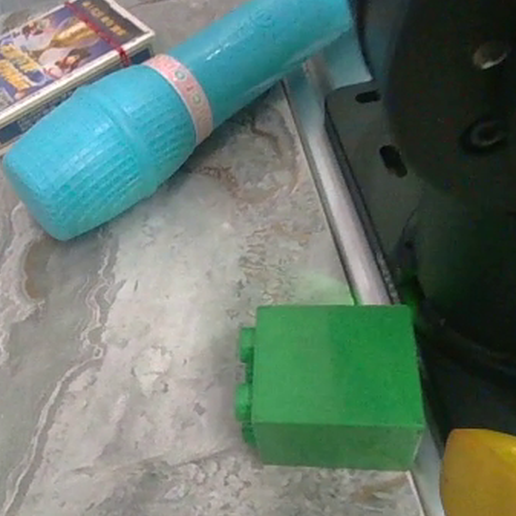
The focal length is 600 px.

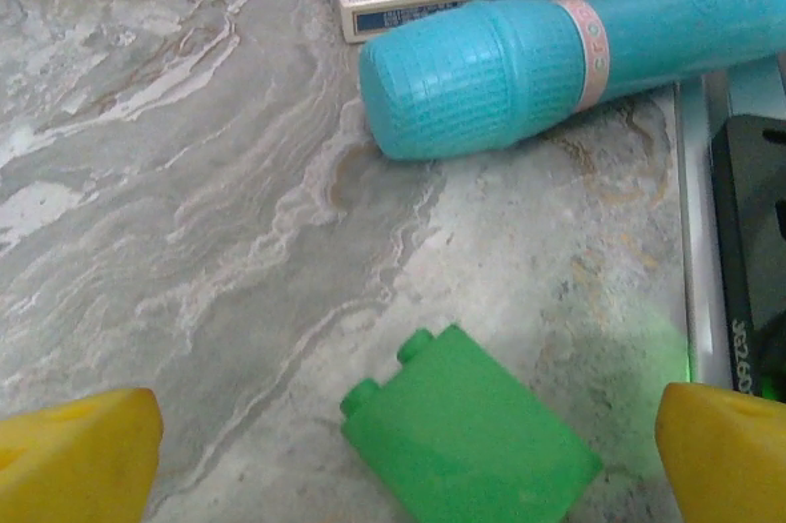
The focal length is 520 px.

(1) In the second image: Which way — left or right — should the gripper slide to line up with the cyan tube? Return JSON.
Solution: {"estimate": "right"}
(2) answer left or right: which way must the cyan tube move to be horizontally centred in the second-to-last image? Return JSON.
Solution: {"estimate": "right"}
